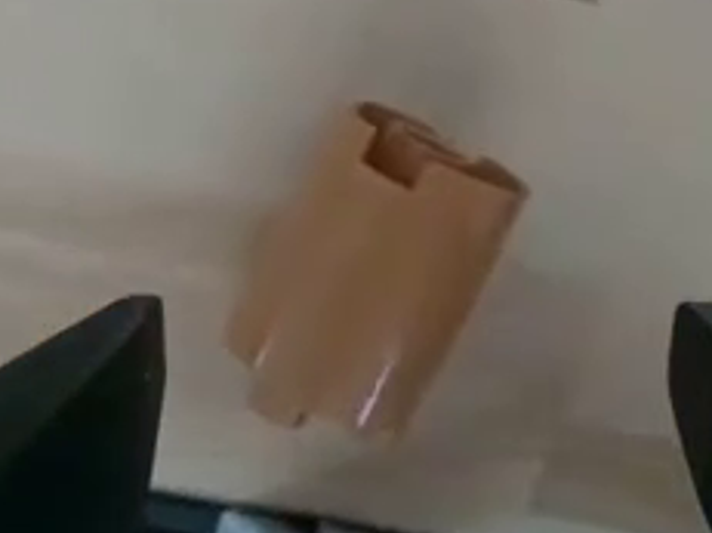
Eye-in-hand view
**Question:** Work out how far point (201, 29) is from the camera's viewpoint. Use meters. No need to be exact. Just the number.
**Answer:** 0.15

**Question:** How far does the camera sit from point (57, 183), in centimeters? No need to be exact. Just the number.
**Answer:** 15

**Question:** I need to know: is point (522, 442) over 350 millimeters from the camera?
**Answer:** No

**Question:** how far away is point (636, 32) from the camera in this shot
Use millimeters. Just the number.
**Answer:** 153

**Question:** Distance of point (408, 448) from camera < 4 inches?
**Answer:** No

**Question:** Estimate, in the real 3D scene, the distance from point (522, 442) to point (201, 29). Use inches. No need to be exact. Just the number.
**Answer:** 4

